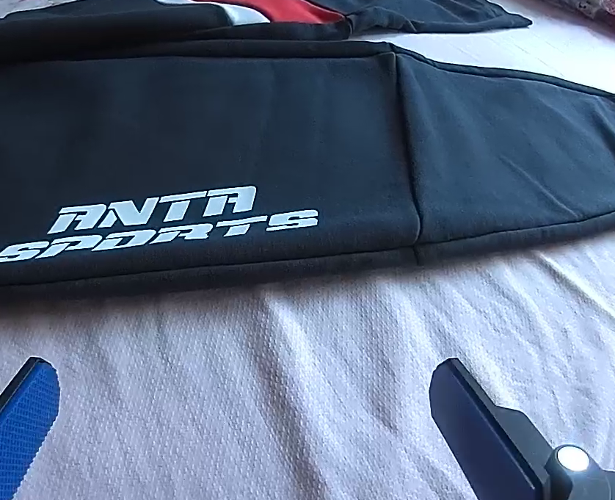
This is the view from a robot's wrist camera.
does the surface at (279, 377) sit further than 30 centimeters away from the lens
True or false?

false

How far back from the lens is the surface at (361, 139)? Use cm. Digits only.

24.3

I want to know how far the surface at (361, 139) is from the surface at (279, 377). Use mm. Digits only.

142

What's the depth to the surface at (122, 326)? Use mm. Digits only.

159

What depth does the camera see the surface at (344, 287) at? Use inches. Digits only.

7.3

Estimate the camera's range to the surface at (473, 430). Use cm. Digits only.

8.9

